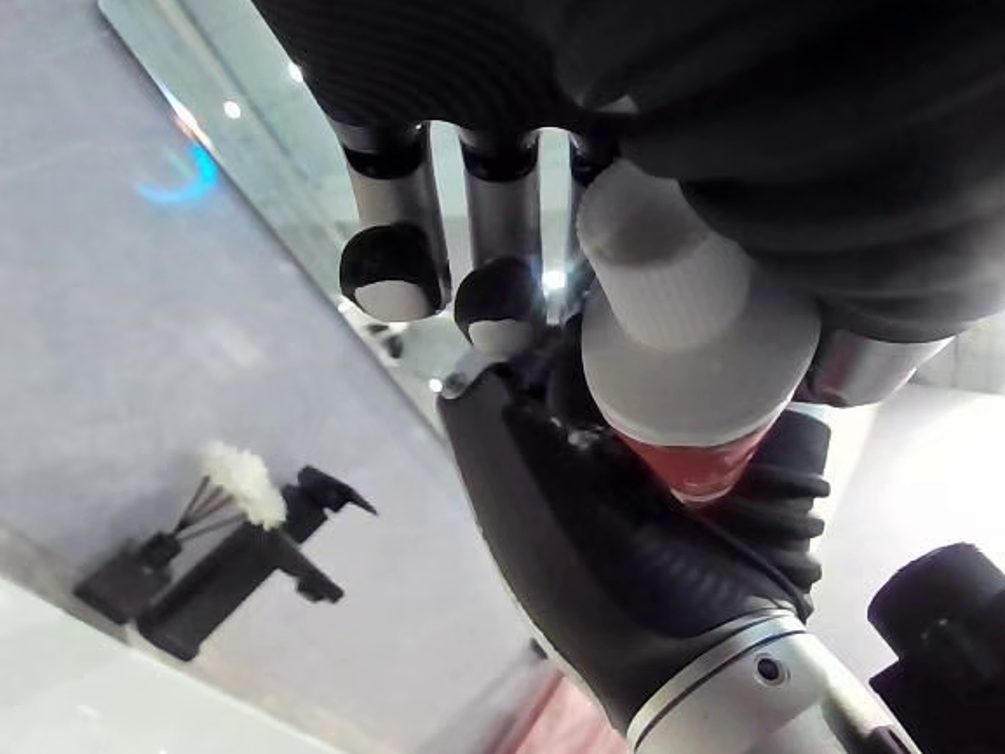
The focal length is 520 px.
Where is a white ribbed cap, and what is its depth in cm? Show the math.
Pixel: (671, 276)
Edge pixels: (587, 194), (723, 331)
Size in the image = sqrt((723 - 587)**2 + (331 - 194)**2) = 193 px
Real size ~ 3.9 cm
Distance = focal length * real size / size in the image = 520 * 3.9 / 193 = 10.5 cm
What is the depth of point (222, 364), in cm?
44.6
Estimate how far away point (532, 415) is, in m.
0.135
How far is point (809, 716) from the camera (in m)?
0.106
